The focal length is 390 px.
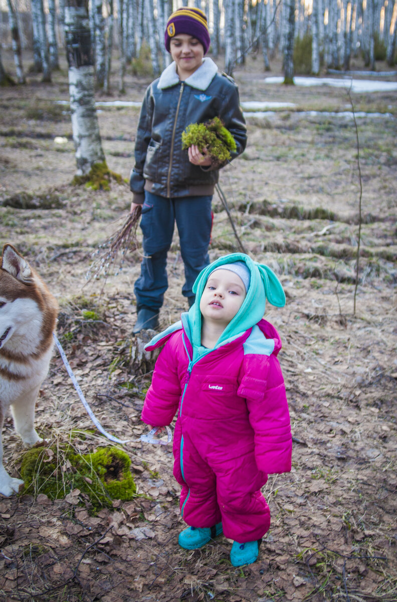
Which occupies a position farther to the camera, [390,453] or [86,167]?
[86,167]

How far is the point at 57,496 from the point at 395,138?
1295 centimetres

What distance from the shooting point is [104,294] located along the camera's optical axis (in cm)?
468

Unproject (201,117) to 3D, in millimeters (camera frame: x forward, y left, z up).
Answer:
(3174, -22, 1491)

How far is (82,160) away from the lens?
748 cm

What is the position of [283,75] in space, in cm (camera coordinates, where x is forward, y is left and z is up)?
(2730, -595, 1577)

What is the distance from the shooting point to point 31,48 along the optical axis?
3691 cm

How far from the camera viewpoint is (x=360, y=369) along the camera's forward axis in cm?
383

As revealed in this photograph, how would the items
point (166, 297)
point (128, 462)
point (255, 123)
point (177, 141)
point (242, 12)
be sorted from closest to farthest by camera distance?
point (128, 462) → point (177, 141) → point (166, 297) → point (255, 123) → point (242, 12)

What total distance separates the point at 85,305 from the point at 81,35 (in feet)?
16.9

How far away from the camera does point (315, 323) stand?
454 centimetres

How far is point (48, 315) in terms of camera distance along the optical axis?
8.18ft

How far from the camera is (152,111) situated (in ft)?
11.0

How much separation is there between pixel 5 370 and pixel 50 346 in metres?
0.34

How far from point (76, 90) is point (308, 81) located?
21426mm

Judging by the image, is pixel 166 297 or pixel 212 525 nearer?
pixel 212 525

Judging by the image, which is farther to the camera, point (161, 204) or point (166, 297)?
point (166, 297)

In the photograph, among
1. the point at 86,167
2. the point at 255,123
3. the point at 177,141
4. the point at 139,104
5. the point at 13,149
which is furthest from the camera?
the point at 139,104

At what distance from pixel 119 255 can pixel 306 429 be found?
363cm

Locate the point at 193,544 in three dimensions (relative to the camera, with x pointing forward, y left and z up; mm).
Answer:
(2242, 27, -1396)

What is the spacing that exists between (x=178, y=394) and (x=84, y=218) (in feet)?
17.4

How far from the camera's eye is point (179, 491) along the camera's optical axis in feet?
8.69

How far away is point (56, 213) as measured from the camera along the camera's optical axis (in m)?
6.82
